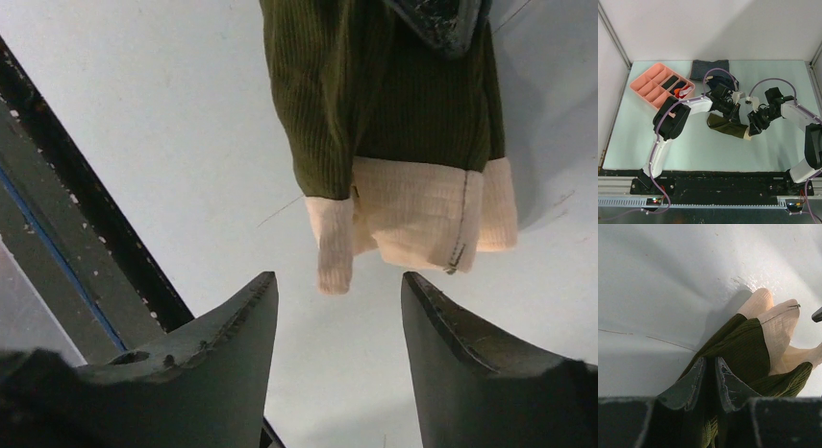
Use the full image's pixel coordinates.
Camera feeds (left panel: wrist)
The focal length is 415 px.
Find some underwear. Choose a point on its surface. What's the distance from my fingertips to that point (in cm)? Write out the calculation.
Where the fingertips would meet: at (339, 279), depth: about 14.9 cm
Underwear: at (381, 106), depth: about 15.8 cm
Ahead = object depth - fingertip depth = 15.8 - 14.9 = 0.9 cm
Right of the fingertips: about 1.6 cm
Down from the fingertips: about -6.5 cm
Total distance = sqrt(ahead^2 + right^2 + down^2) = sqrt(0.9^2 + 1.6^2 + (-6.5)^2) = 6.8 cm
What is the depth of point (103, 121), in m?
0.263
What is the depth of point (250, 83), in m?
0.207
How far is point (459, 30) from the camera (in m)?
0.135
